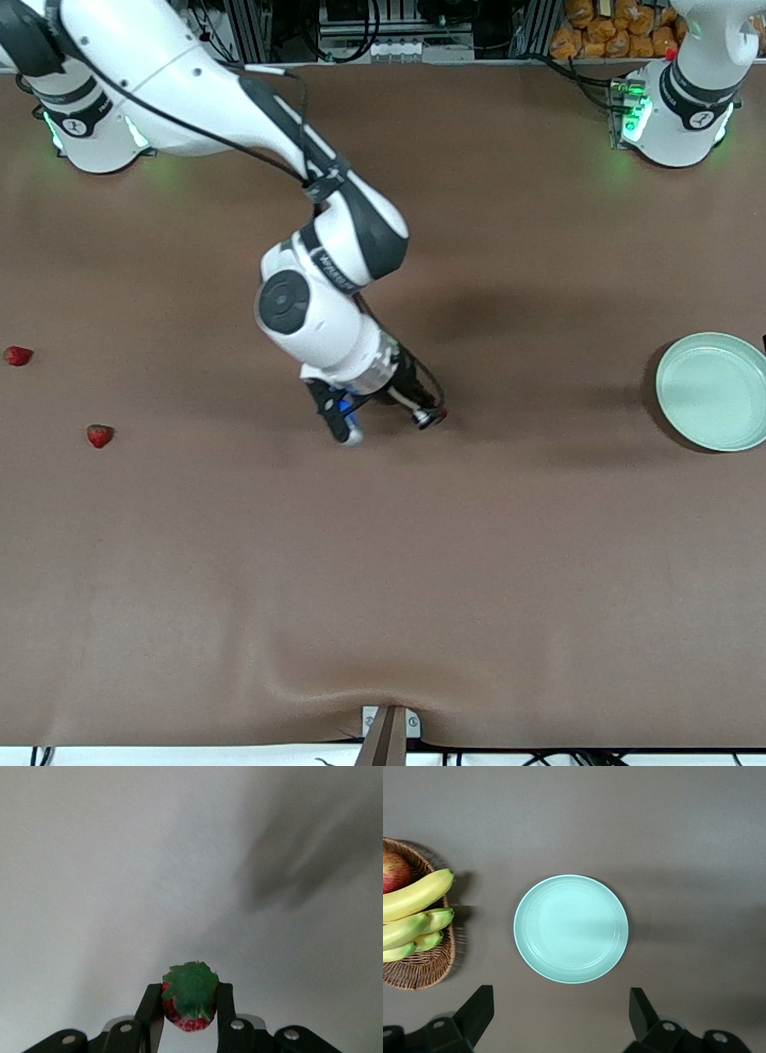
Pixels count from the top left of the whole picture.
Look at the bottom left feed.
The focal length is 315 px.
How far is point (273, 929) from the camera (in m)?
0.210
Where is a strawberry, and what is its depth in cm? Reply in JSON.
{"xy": [189, 1007], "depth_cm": 14.8}
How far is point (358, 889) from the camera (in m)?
0.182
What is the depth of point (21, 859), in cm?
24.6
